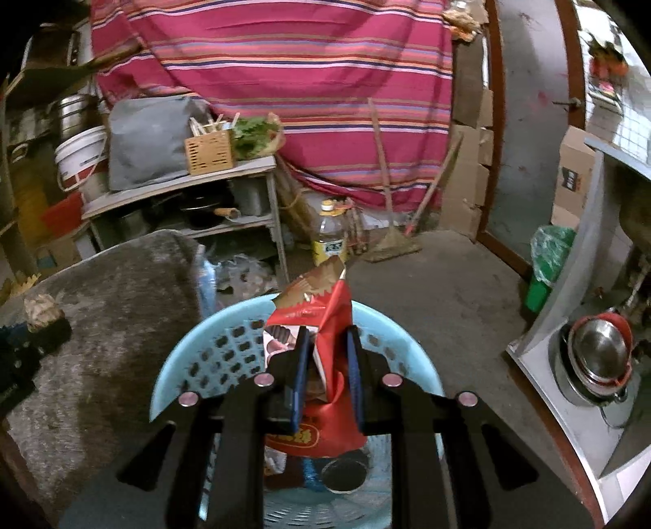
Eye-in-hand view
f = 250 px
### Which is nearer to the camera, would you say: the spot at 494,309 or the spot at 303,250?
the spot at 494,309

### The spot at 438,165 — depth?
126.4 cm

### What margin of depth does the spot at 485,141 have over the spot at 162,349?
84.7 cm

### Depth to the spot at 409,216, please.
137.1 cm

